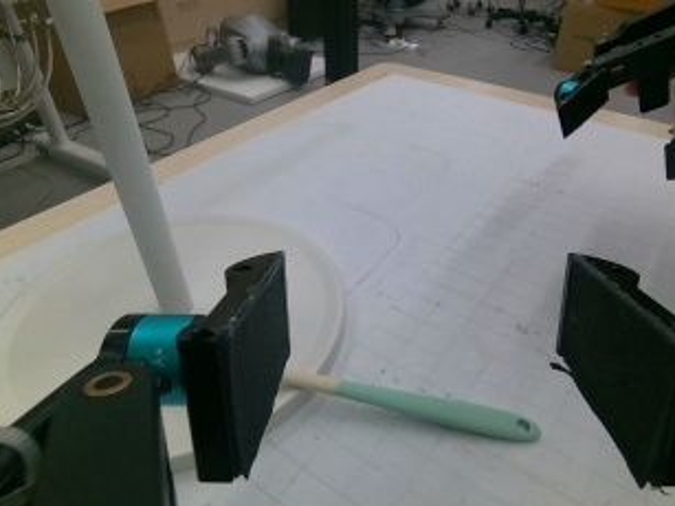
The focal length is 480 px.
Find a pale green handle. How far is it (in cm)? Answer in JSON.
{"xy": [476, 419], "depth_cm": 24.5}
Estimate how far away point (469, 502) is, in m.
0.22
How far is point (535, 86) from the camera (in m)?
2.55
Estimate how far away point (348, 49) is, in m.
1.43
